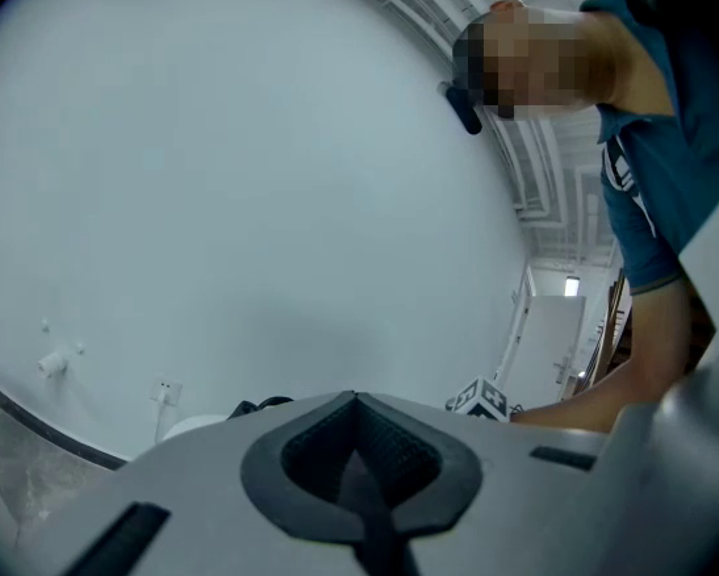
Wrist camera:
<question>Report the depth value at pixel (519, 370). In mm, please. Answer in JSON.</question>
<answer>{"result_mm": 2014}</answer>
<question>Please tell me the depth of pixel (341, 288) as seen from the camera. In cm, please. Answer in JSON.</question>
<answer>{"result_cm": 65.0}</answer>
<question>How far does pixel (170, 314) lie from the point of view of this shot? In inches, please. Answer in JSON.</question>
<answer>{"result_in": 15.3}</answer>
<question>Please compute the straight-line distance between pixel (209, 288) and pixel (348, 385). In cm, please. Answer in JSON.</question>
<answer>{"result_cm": 58.0}</answer>
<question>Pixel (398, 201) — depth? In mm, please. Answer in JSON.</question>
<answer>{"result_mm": 744}</answer>
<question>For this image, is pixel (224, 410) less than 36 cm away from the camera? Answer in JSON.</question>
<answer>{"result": false}</answer>
